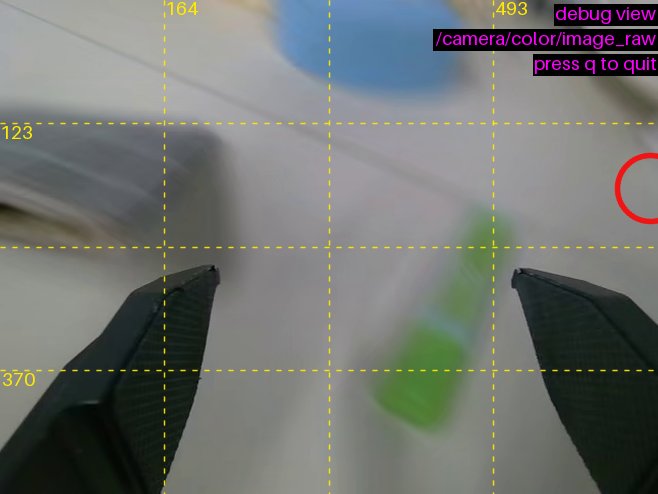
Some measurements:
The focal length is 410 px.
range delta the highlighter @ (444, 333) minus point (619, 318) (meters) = 0.096
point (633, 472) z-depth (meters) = 0.062
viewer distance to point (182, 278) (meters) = 0.085
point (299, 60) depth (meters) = 0.301
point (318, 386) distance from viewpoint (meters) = 0.149
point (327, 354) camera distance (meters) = 0.157
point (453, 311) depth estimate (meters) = 0.171
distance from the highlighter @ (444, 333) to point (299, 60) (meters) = 0.231
